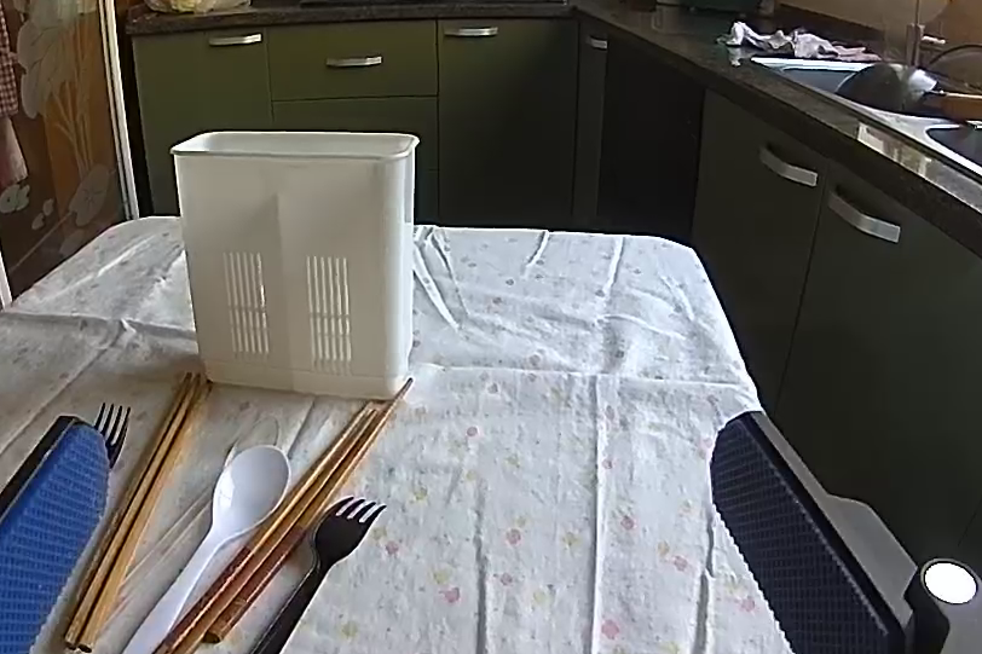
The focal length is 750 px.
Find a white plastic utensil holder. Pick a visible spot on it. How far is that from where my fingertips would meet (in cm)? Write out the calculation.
Where the fingertips would meet: pixel (407, 428), depth: about 12.9 cm
White plastic utensil holder: pixel (299, 258), depth: about 43.7 cm
Forward = object depth - fingertip depth = 43.7 - 12.9 = 30.8 cm
Right of the fingertips: about -6.1 cm
Down from the fingertips: about -1.6 cm
Distance = sqrt(forward^2 + right^2 + down^2) = sqrt(30.8^2 + (-6.1)^2 + (-1.6)^2) = 31.4 cm
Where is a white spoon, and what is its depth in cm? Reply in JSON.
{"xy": [214, 550], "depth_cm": 34.0}
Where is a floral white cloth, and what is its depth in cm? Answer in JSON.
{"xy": [589, 635], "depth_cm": 29.1}
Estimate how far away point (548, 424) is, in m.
0.438
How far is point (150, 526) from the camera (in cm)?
36.2
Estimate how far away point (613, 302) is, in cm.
58.0
